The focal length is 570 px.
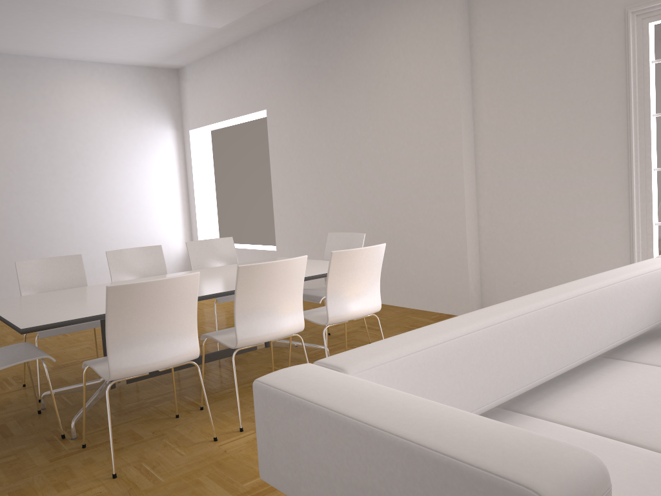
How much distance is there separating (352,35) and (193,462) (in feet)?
16.2

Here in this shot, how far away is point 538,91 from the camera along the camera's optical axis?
4.93 meters

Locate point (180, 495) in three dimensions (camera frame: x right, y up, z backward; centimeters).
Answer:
(-66, -115, -253)

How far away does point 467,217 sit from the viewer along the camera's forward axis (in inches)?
214

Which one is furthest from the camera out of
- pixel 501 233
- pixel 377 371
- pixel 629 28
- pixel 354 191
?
pixel 354 191

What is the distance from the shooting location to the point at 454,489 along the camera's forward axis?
3.06ft

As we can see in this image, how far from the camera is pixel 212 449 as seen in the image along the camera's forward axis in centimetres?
298

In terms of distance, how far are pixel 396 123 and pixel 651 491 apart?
4931mm

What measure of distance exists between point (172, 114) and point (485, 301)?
639cm

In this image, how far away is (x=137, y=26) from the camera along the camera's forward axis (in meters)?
7.18

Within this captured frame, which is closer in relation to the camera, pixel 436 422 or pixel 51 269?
pixel 436 422

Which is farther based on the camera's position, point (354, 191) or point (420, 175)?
point (354, 191)

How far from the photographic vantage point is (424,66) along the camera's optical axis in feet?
18.4

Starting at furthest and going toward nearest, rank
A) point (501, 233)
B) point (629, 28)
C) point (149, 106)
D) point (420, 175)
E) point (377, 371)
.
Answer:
1. point (149, 106)
2. point (420, 175)
3. point (501, 233)
4. point (629, 28)
5. point (377, 371)

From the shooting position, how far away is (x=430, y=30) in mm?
5522

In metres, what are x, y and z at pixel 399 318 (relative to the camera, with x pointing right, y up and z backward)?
(0.69, -0.81, -5.67)

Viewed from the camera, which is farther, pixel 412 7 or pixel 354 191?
pixel 354 191

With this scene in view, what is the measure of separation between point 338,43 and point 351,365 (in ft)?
18.6

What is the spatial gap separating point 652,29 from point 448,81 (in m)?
1.73

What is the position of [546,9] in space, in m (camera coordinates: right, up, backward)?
(1.81, 1.90, -4.80)

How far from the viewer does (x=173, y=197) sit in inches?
380

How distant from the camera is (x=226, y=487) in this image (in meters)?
2.58

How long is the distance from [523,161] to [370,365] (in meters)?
4.09
